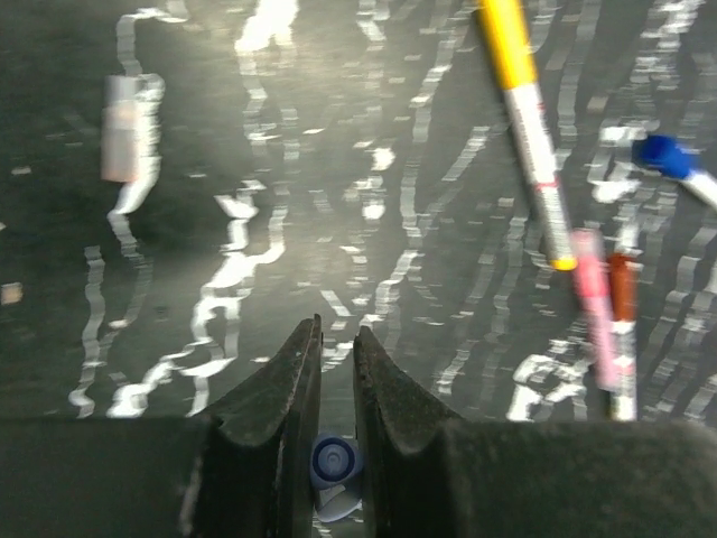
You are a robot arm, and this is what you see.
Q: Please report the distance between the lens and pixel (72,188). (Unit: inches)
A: ~6.3 inches
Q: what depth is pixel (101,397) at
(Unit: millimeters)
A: ~192 millimeters
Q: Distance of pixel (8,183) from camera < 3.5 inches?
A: no
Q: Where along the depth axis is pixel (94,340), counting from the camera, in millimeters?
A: ~182 millimeters
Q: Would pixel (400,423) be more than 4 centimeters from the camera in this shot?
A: yes
